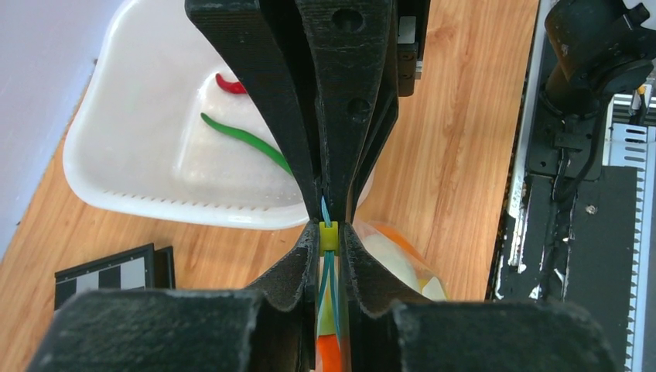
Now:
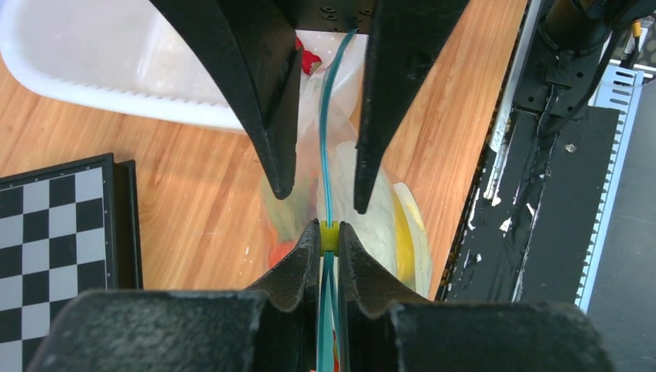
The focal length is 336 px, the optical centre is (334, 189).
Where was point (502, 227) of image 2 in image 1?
[532, 295]
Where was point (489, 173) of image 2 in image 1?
[511, 240]
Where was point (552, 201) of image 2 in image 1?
[581, 265]
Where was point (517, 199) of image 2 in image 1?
[543, 265]
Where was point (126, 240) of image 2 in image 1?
hidden
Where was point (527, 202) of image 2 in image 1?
[554, 268]
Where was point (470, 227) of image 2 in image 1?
[498, 296]
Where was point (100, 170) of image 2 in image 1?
[142, 259]
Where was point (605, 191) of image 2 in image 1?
[636, 252]
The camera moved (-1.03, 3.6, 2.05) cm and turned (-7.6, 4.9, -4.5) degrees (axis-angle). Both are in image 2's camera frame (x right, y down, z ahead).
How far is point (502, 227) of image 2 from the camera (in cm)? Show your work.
Same point in image 1: (532, 295)
Lens distortion: small
With the camera's turn undone = (532, 295) rotated by (7.6, -4.9, 4.5) degrees = (483, 257)
Parallax in y = 257 − 227 = 30 px
Pixels from centre = 257 − 189 = 68 px
Depth = (focal length × move down − pixels from centre × move ahead) ÷ parallax = (336 × 3.6 − 68 × 2.05) ÷ 30 = (1209.6 − 139.4) ÷ 30 = 1070.2 ÷ 30 = 35.7 cm
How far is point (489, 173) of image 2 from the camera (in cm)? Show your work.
Same point in image 1: (511, 240)
Lens distortion: small
With the camera's turn undone = (511, 240) rotated by (7.6, -4.9, 4.5) degrees = (471, 206)
Parallax in y = 206 − 173 = 33 px
Pixels from centre = 206 − 189 = 17 px
Depth = (focal length × move down − pixels from centre × move ahead) ÷ parallax = (336 × 3.6 − 17 × 2.05) ÷ 33 = (1209.6 − 34.85) ÷ 33 = 1174.75 ÷ 33 = 35.6 cm
